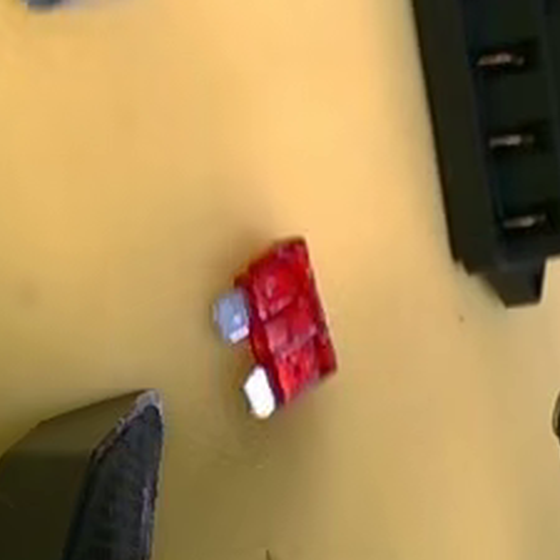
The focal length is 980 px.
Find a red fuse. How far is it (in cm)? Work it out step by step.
Position in the image: (272, 309)
Edges: (254, 261), (291, 398)
Size in pixels = sqrt((291 - 254)**2 + (398 - 261)**2) = 142 px
Real size ~ 1.7 cm
Depth = focal length * real size / size in pixels = 980 * 1.7 / 142 = 11.7 cm
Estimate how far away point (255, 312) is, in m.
0.116
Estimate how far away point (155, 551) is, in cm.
10.0
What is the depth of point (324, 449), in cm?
13.2
